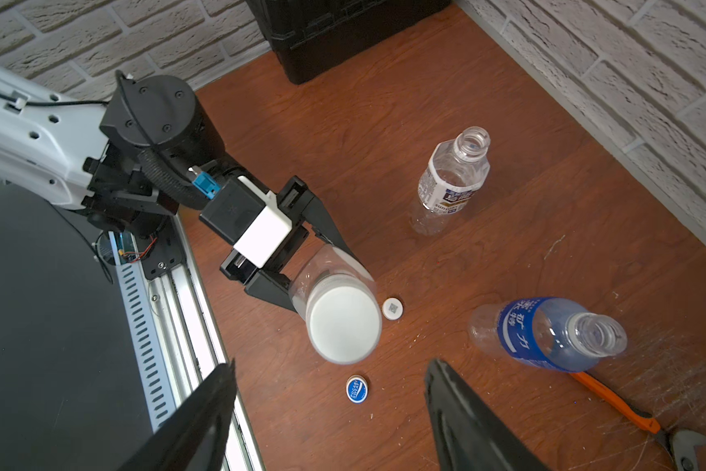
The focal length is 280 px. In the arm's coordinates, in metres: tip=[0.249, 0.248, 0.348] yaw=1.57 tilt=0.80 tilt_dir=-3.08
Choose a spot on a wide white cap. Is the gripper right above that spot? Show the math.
Wide white cap: pixel (342, 307)
Going straight down, the gripper lands at: (341, 358)
Gap right in the image ≈ 0.001 m
Gap up in the image ≈ 0.025 m
Image right, in the arm's axes = (cos(yaw), sin(yaw)) = (cos(1.57), sin(1.57)) = (0.001, 1.000)
Image up, in the arm's axes = (-sin(yaw), cos(yaw)) = (-1.000, 0.001)
Move = gap right × image right + gap up × image up = 0.001 × (0.001, 1.000) + 0.025 × (-1.000, 0.001) = (-0.025, 0.001) m
Goal = tip + move = (0.249, 0.248) + (-0.025, 0.001) = (0.224, 0.249) m
Length of the move = √((-0.025)² + 0.001²) = 0.025 m
Lined up (within 0.02 m)? 0.025 ≥ 0.02, so no
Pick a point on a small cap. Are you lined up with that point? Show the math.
Small cap: pixel (356, 384)
Going straight down, the gripper lands at: (341, 358)
Gap right in the image ≈ 0.009 m
Gap up in the image ≈ -0.059 m
Image right, in the arm's axes = (cos(yaw), sin(yaw)) = (cos(1.57), sin(1.57)) = (0.001, 1.000)
Image up, in the arm's axes = (-sin(yaw), cos(yaw)) = (-1.000, 0.001)
Move = gap right × image right + gap up × image up = 0.009 × (0.001, 1.000) + (-0.059) × (-1.000, 0.001) = (0.059, 0.009) m
Goal = tip + move = (0.249, 0.248) + (0.059, 0.009) = (0.308, 0.257) m
Length of the move = √(0.059² + 0.009²) = 0.060 m
Lined up (within 0.02 m)? 0.060 ≥ 0.02, so no
